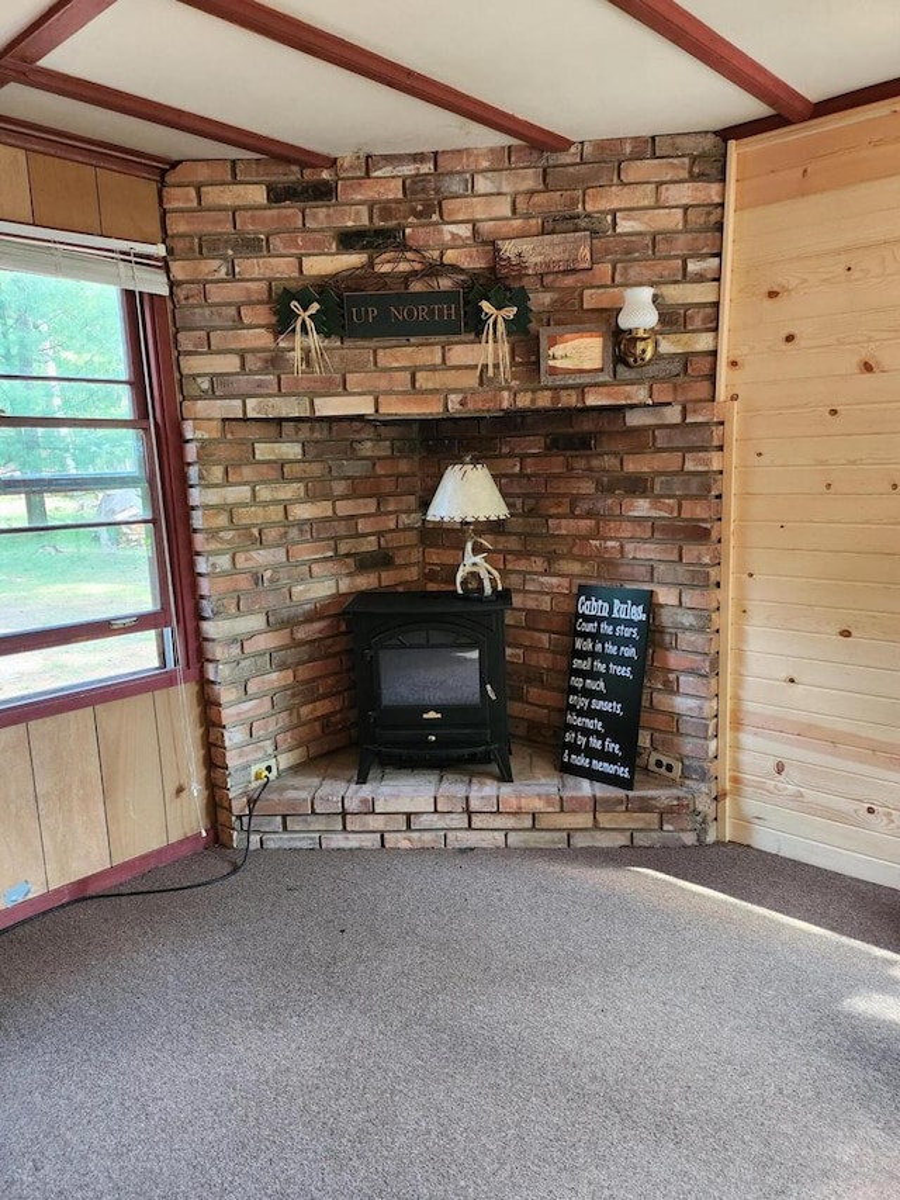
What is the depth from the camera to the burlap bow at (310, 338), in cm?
265.8
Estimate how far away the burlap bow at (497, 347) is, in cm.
262.1
